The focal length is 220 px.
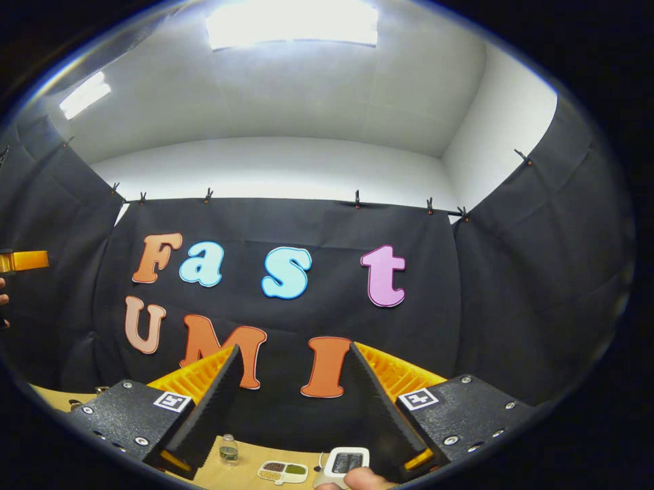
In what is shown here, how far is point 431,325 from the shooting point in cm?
68.5

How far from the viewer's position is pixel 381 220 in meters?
0.878

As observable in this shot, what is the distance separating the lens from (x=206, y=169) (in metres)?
1.693

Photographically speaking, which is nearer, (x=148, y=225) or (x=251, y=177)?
(x=148, y=225)

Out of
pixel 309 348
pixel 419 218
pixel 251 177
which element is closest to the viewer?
pixel 309 348

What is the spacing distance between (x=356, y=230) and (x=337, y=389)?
2.201ft

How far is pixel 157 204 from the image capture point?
34.35 inches

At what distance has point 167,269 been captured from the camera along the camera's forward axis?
0.742m

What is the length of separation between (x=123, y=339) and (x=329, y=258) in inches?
41.64

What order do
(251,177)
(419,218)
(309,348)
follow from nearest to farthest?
(309,348)
(419,218)
(251,177)

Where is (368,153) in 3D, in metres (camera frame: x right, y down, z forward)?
(0.430, -0.992, 1.905)

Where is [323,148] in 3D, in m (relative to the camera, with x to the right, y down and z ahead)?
(-0.006, -1.041, 1.878)

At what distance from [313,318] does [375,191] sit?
1.393 metres

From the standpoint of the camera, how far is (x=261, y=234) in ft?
2.701

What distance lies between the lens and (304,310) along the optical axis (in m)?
0.708

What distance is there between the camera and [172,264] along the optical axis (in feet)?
2.467

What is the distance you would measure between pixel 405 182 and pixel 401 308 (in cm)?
146.9

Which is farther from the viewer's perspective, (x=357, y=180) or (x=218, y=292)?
(x=357, y=180)

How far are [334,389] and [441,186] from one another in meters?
1.989

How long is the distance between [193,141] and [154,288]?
1.996 meters

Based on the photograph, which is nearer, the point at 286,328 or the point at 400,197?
the point at 286,328

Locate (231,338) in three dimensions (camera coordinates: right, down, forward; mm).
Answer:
(-325, 379, 650)

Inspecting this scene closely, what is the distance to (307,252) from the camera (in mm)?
785
